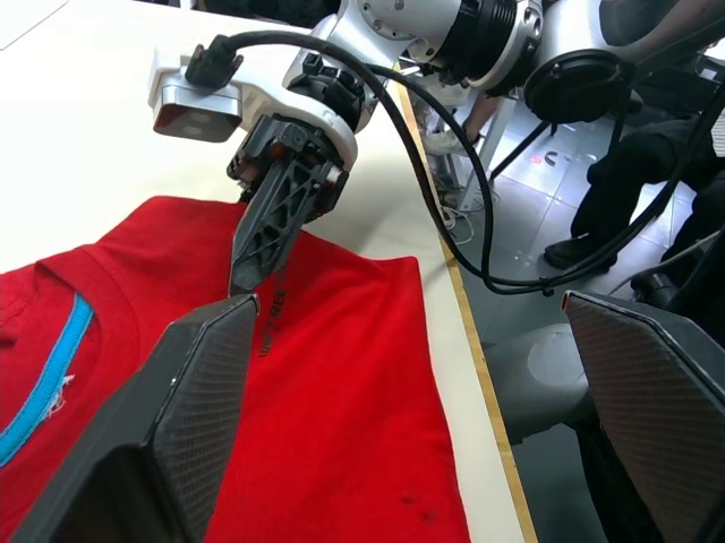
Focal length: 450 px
Need the closer of the point at (341, 321) and the point at (564, 407) to the camera.

The point at (341, 321).

Give the depth of the point at (262, 252) relative to the camera.

8.9 inches.

Say the depth of the point at (151, 358).

2.7 inches.

